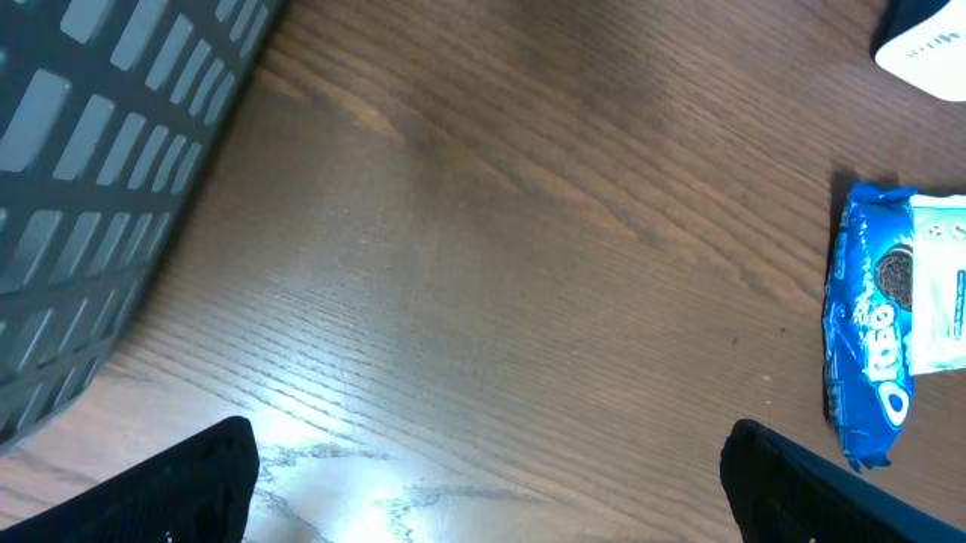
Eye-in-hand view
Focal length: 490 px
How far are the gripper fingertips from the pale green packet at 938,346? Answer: The pale green packet at 938,346 is 0.407 metres away.
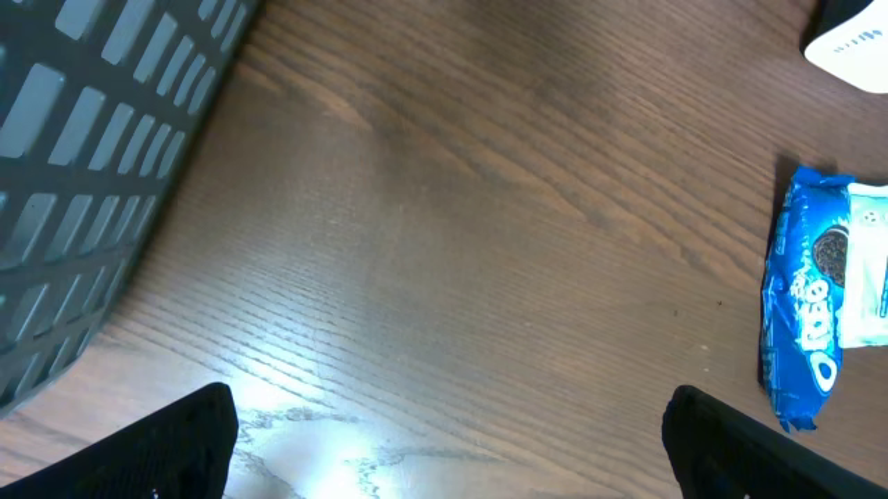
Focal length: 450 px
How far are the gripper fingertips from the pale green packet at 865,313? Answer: The pale green packet at 865,313 is 0.408 metres away.
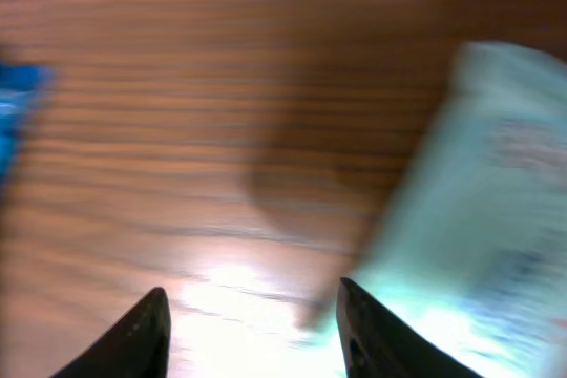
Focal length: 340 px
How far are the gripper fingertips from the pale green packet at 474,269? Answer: The pale green packet at 474,269 is 0.091 metres away.
